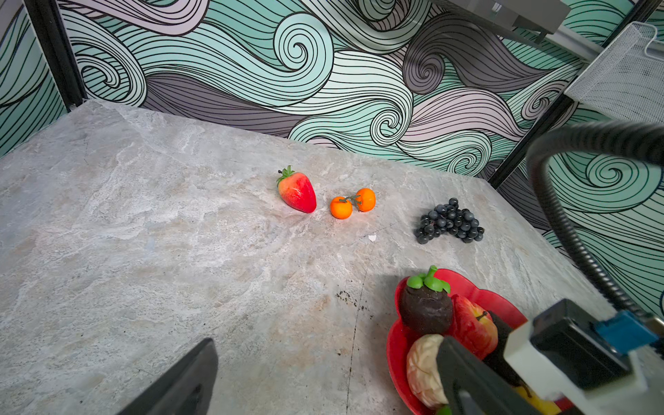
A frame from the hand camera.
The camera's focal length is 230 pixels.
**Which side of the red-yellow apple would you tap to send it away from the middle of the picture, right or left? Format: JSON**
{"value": "left"}

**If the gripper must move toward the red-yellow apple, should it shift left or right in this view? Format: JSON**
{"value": "right"}

